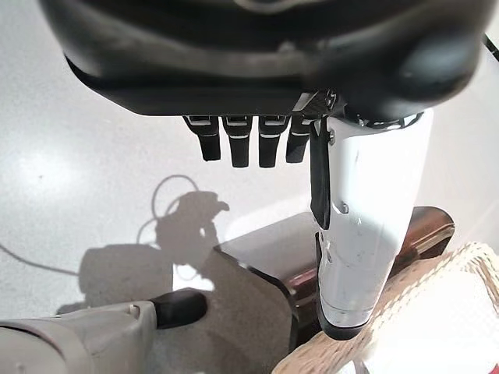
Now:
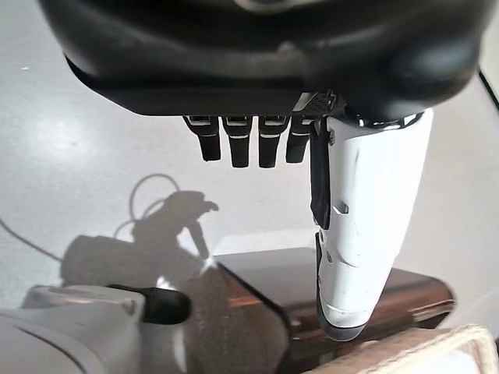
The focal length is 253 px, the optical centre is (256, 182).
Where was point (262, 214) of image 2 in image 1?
[252, 193]
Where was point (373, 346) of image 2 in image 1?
hidden
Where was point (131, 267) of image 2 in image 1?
[137, 280]
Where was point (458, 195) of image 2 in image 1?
[444, 118]
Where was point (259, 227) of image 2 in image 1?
[253, 206]
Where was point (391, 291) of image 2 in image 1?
hidden
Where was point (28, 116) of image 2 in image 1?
out of view
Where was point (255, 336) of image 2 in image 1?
[277, 309]
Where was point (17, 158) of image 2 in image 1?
out of view
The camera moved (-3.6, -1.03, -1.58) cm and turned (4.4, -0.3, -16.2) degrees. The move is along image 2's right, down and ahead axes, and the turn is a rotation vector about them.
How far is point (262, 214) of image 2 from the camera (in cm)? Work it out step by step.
In image 1: (252, 193)
Lens distortion: small
With the camera's turn undone = (252, 193) rotated by (-4.4, 0.3, 16.2) degrees = (248, 211)
Shift in x = 248 - 262 = -14 px
Pixels from centre = 248 - 256 = -8 px
Depth = (focal length * move right - pixels from centre * move ahead) / shift = (253 * (-3.6) - (-8) * (-1.58)) / (-14) = (-910.8 - 12.64) / (-14) = -923.44 / (-14) = 66.0 cm
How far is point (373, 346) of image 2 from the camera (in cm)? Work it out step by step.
In image 1: hidden, so can't triangulate
Depth ~ 28.9 cm
